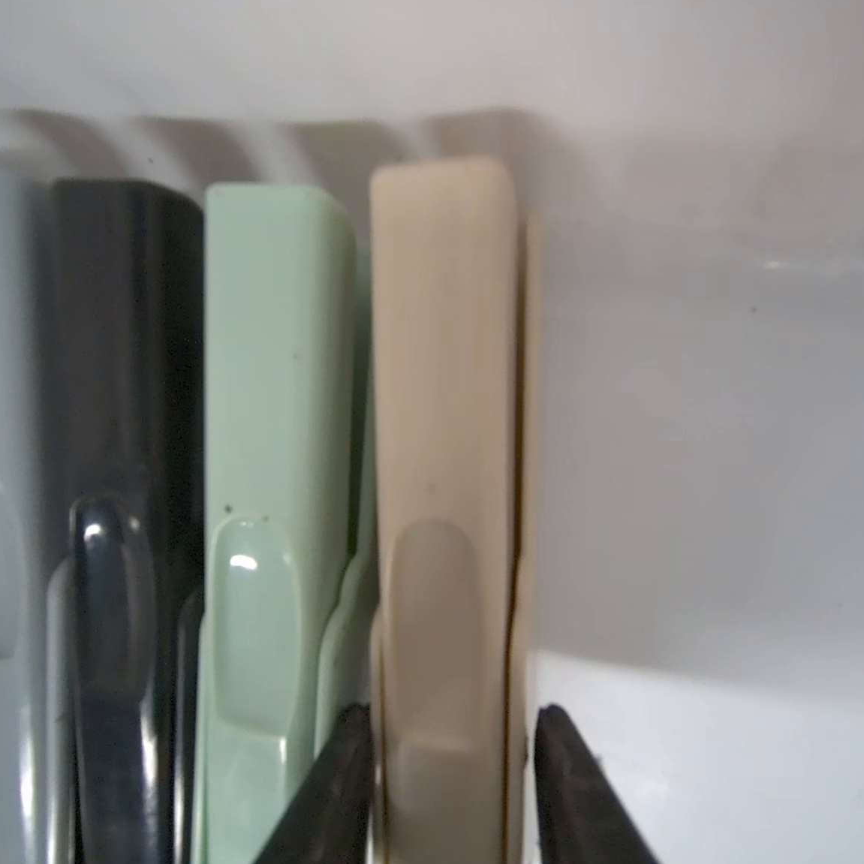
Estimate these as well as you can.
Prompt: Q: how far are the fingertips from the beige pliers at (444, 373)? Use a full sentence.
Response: The gap from the gripper tips to the beige pliers at (444, 373) is around 0.064 m.

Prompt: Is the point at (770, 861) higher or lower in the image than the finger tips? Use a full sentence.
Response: The point at (770, 861) is lower in the image.

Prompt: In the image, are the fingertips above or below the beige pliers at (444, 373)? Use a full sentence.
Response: In the image, the fingertips are below the beige pliers at (444, 373).

